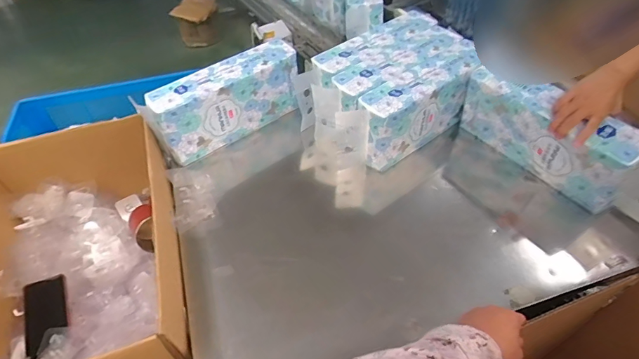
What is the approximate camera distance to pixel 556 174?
0.784m

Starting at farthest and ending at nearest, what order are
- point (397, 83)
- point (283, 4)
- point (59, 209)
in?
point (283, 4) > point (59, 209) > point (397, 83)

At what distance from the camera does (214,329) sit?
68.3cm

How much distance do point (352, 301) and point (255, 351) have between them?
18.3 cm

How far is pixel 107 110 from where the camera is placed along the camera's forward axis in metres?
1.778

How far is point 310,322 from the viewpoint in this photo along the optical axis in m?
0.697

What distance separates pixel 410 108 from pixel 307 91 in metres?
0.242

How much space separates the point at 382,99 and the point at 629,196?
1.500 feet

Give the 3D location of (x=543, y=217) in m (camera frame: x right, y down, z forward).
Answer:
(0.470, 0.080, 0.851)

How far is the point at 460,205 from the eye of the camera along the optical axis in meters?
0.843

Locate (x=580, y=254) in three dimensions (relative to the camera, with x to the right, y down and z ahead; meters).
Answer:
(0.501, 0.144, 0.777)

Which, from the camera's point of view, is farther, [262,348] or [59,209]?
[59,209]

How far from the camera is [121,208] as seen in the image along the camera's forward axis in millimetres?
1004

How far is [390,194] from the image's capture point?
936 millimetres

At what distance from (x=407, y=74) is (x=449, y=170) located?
12.19 inches

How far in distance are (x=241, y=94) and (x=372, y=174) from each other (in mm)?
344

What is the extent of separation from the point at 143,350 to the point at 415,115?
25.41 inches

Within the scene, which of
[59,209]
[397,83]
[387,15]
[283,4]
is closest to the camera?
[397,83]

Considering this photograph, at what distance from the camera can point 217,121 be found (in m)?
0.911

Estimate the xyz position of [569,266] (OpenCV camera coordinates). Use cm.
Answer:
(43.8, 15.2, 70.8)

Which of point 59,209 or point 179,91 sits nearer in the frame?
point 179,91

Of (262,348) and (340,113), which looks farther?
(340,113)

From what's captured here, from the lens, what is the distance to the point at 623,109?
0.782m
